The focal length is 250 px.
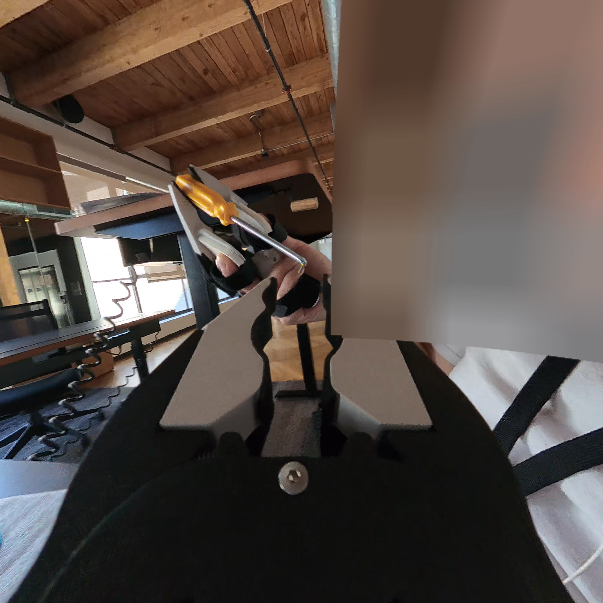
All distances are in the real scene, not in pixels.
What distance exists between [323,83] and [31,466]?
4.121 m

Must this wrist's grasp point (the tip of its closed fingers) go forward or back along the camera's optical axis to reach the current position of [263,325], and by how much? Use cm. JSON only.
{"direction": "back", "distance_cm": 5.1}

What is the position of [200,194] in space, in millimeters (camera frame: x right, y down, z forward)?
(-79, -83, 197)

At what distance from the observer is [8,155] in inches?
105.96

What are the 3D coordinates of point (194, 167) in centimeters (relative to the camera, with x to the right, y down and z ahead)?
(-8.5, -10.6, 20.1)

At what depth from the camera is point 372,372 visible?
0.077m

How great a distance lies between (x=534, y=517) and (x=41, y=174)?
14.422 feet

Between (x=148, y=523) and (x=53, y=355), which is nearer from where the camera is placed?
(x=148, y=523)

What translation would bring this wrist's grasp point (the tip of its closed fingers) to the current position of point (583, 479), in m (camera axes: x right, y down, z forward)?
(0.193, 0.136, 0.020)

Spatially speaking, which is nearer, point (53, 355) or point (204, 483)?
point (204, 483)

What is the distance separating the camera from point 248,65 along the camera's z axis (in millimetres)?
3100

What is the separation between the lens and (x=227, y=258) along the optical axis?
0.225 metres

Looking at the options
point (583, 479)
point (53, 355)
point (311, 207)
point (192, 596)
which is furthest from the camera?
point (53, 355)

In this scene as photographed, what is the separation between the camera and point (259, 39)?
9.133 ft

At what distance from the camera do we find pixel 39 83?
105.25 inches

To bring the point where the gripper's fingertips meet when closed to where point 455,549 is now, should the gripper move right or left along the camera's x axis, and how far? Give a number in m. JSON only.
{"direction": "right", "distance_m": 0.026}

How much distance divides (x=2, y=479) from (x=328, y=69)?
4223 millimetres

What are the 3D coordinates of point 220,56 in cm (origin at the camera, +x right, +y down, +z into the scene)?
(-94.1, -283.2, 292.0)

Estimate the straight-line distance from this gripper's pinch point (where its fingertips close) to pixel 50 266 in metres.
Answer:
4.611

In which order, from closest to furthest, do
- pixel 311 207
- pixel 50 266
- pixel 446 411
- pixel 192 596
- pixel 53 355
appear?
1. pixel 192 596
2. pixel 446 411
3. pixel 311 207
4. pixel 53 355
5. pixel 50 266

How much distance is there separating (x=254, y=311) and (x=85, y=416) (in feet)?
9.138

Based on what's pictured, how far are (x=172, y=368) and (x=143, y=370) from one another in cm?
236.8

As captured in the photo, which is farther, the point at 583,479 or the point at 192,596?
the point at 583,479

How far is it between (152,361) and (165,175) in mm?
3735

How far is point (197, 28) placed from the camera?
225.2 cm

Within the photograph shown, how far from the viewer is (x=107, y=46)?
244.3cm

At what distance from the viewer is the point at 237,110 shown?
3462mm
